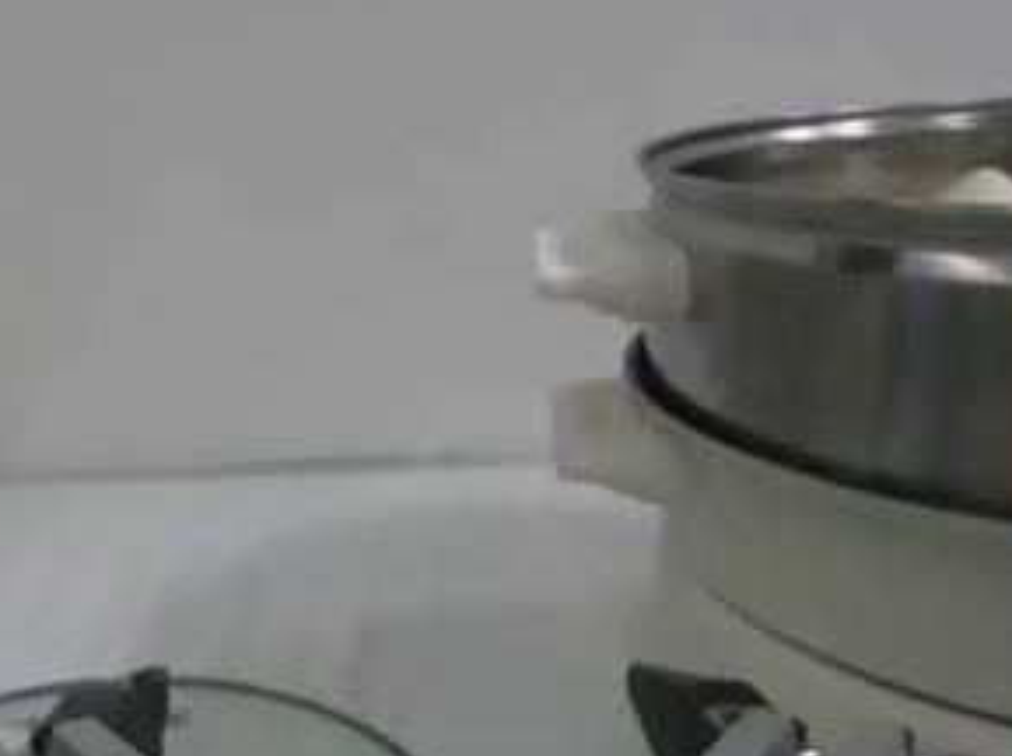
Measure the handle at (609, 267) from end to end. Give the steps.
Physical size ≈ 4.5 cm
Endpoints: (537, 267), (688, 267)
Size in the image = 688 − 537 = 151 px
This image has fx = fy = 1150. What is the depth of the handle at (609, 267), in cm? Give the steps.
Distance from the camera = focal length × physical size ÷ size in the image = 1150 × 4.5 ÷ 151 = 34.3 cm
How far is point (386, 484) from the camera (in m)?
0.707
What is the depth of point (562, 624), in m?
0.535
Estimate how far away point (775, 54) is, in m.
0.644
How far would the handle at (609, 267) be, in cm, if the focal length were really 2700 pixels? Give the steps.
Distance from the camera = focal length × physical size ÷ size in the image = 2700 × 4.5 ÷ 151 = 80.5 cm
